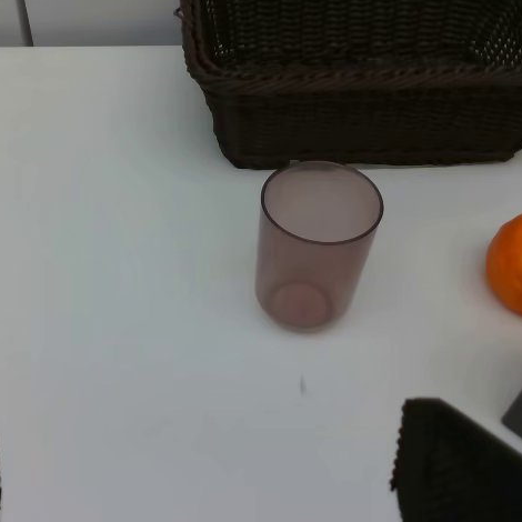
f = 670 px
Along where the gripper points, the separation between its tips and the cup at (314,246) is 23.6 cm.
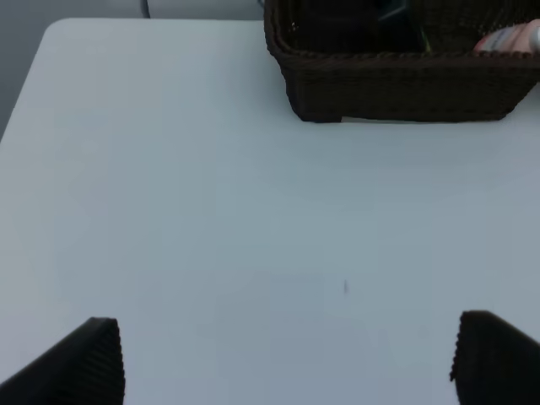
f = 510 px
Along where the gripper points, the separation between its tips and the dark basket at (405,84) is 39.9 cm.
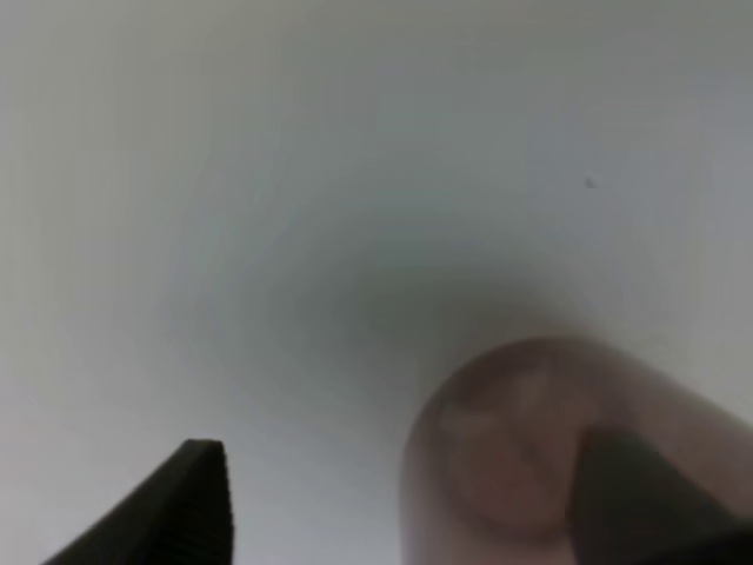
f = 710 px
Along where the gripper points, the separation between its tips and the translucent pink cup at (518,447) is 3.3 cm.
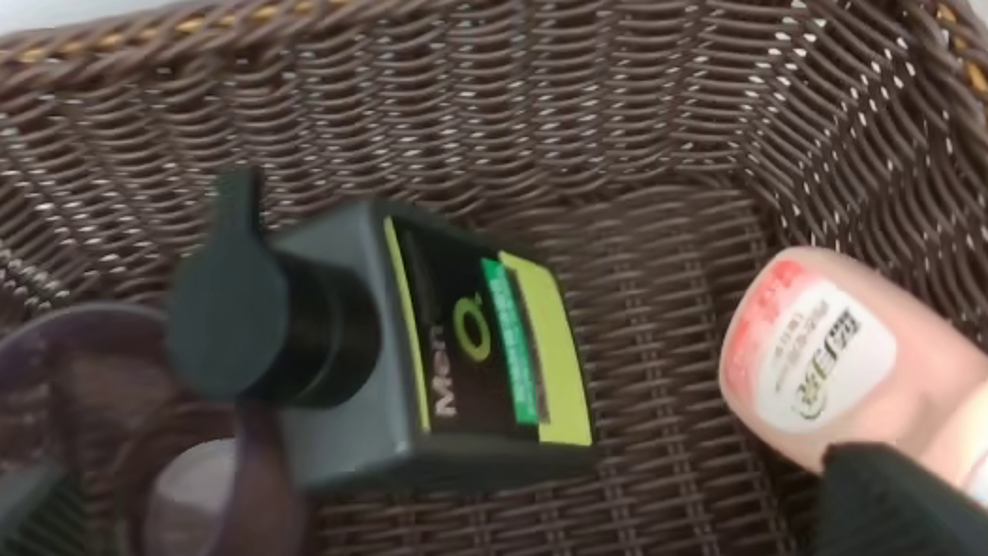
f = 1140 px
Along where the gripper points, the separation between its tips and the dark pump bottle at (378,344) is 11.1 cm.
